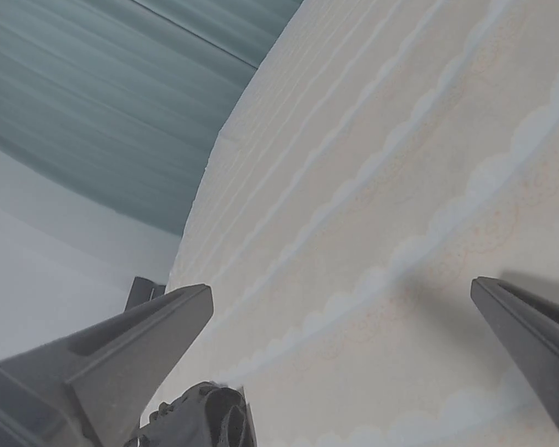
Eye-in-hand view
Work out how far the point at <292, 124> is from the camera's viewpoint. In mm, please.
Its depth is about 375 millimetres.
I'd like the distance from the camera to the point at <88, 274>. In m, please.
Estimated at 2.093 metres.
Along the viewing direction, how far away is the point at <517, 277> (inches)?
It's about 3.3 inches away.
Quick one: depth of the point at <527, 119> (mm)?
Roughly 88 millimetres from the viewpoint.
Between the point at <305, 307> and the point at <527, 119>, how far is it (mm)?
Around 182 millimetres.
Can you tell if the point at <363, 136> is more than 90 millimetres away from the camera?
Yes.
